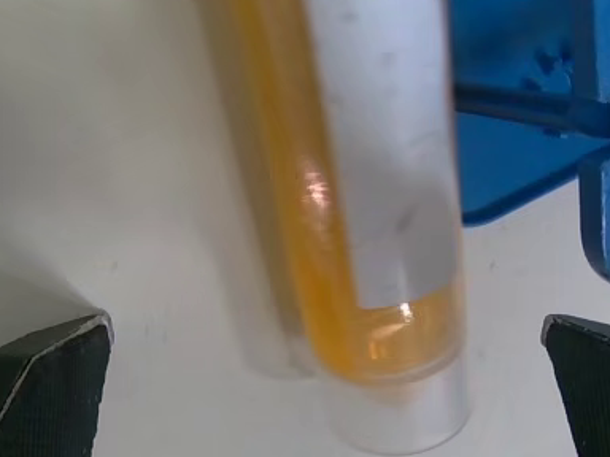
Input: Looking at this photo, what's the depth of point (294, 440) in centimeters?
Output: From the lens, point (294, 440) is about 12.7 cm away.
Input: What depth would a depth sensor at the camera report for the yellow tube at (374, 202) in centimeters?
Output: In this image, the depth of the yellow tube at (374, 202) is roughly 9.2 cm.
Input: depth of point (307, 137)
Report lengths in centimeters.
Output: The range from the camera to point (307, 137) is 9.0 cm.
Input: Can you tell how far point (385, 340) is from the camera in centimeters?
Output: Judging by eye, point (385, 340) is 10.7 cm from the camera.
